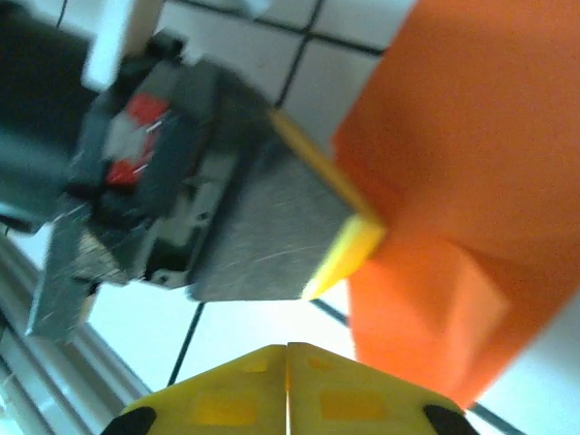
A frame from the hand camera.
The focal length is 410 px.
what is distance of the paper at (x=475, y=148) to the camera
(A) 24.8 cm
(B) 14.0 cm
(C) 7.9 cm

(B) 14.0 cm

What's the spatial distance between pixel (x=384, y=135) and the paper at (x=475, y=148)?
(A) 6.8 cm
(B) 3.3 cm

(B) 3.3 cm

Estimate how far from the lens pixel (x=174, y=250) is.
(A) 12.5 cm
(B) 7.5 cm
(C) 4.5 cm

(A) 12.5 cm

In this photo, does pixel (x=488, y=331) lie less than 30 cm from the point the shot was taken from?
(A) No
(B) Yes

(B) Yes

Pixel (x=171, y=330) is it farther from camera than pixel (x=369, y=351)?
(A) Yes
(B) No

(A) Yes

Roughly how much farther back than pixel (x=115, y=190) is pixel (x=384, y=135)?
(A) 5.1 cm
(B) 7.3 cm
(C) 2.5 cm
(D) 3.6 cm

(B) 7.3 cm

